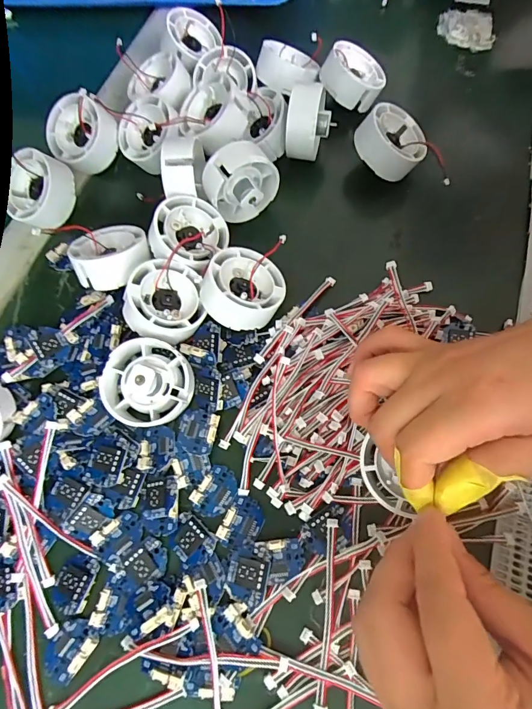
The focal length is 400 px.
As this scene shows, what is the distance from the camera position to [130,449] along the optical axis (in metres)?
0.245

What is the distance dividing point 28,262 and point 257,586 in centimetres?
28.6

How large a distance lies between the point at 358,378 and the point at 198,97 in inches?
10.51

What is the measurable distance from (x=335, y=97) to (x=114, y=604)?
1.328 ft

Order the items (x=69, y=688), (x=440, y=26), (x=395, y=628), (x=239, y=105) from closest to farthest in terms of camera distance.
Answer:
(x=395, y=628), (x=69, y=688), (x=239, y=105), (x=440, y=26)

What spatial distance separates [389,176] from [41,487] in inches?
13.10

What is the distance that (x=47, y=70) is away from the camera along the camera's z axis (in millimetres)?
504

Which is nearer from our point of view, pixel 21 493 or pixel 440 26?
pixel 21 493

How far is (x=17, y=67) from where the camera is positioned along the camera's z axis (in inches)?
19.76

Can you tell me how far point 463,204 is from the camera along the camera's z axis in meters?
0.553

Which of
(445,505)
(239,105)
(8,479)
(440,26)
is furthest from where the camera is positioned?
(440,26)

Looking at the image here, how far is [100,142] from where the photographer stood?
1.039 feet

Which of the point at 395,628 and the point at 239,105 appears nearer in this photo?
the point at 395,628

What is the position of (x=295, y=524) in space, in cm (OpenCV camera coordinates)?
(1.7, 10.0, 23.3)

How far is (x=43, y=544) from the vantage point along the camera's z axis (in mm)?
233

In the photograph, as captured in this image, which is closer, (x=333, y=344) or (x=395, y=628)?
(x=395, y=628)

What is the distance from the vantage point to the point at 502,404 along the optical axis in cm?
15.2

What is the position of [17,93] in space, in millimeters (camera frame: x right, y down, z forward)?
(-332, -348, 529)

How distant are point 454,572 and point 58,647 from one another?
21.0 cm

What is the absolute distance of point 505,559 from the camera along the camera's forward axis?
8.56 inches

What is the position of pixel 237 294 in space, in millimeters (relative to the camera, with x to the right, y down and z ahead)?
(-19, -40, 265)

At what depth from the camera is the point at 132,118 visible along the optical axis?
0.327 m

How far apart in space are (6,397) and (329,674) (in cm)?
24.9
